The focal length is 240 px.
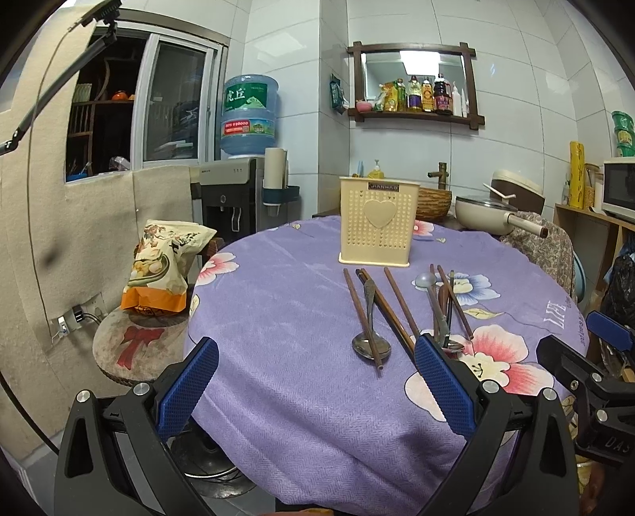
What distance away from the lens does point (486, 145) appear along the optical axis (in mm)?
953

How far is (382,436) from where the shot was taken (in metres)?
0.13

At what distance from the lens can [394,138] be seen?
1.18 meters

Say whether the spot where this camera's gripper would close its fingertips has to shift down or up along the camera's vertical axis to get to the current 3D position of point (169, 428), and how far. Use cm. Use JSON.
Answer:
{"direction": "down", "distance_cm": 1.8}

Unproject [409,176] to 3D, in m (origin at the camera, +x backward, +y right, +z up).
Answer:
(-1.214, 0.509, 0.502)

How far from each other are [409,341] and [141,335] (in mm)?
449

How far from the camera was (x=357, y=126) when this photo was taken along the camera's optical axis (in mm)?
1250

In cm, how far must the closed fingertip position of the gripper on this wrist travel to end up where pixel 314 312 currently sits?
15.2

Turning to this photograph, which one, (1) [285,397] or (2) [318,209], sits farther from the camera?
(2) [318,209]

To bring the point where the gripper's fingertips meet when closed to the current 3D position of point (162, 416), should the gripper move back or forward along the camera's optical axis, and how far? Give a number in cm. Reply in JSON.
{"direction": "back", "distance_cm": 7.6}

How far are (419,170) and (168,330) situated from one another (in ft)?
4.34

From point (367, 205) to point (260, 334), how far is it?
27.5cm

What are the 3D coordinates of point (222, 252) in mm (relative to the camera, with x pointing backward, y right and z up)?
(-491, -201, 30)

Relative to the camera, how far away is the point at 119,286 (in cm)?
72.7

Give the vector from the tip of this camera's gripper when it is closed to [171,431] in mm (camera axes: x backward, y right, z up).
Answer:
(75, -48, -20)

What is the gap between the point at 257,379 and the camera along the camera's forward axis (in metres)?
0.18

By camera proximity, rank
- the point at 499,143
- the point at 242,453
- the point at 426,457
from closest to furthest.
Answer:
the point at 426,457 → the point at 242,453 → the point at 499,143

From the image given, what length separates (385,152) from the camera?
1231mm

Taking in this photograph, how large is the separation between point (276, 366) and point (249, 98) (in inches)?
40.96

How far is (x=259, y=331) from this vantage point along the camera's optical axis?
24.4 centimetres

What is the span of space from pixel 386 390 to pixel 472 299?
0.22 meters

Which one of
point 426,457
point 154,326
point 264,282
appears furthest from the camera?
point 154,326

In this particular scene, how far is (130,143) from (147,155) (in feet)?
0.35

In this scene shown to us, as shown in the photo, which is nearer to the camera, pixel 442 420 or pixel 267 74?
pixel 442 420

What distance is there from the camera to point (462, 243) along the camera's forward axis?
0.57m

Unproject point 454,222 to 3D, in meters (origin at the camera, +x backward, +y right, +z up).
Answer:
(-0.976, 0.626, 0.205)

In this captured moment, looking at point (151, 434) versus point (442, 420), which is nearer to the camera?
point (151, 434)
